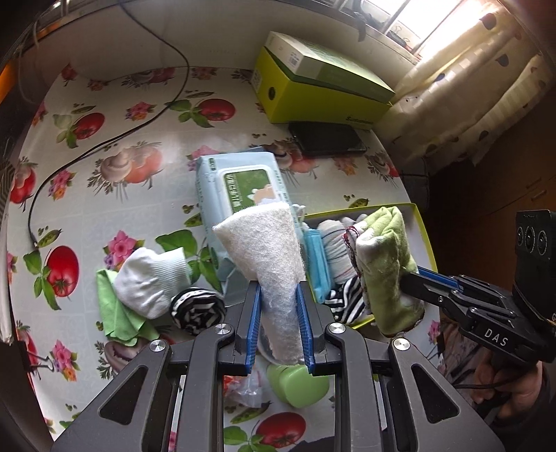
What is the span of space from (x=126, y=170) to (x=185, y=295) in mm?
201

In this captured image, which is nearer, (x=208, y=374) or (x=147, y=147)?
(x=208, y=374)

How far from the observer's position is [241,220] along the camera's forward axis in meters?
0.12

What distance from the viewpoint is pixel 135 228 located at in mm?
222

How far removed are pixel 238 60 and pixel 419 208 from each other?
811 millimetres

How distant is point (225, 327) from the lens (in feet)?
0.27

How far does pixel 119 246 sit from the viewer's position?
0.684ft

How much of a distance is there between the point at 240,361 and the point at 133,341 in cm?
20.0

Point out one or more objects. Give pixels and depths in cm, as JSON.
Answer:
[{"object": "green cloth", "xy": [118, 313], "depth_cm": 17.6}, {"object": "rolled white towel", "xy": [268, 261], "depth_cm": 11.4}, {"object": "white sock", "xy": [149, 278], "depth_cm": 18.1}, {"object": "wipes pack", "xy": [240, 188], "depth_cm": 21.1}]

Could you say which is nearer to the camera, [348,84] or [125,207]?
[125,207]

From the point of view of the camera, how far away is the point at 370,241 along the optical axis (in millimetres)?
134

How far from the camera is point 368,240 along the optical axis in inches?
5.34

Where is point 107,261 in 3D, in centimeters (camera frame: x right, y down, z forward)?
(-20.4, 3.4, 19.7)

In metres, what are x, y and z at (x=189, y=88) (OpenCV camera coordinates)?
(-0.170, -0.284, 0.323)

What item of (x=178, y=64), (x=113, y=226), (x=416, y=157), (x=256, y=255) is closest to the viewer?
(x=256, y=255)

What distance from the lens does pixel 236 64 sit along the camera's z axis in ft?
1.18

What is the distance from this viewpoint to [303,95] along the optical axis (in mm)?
300

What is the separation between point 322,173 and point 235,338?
317 mm
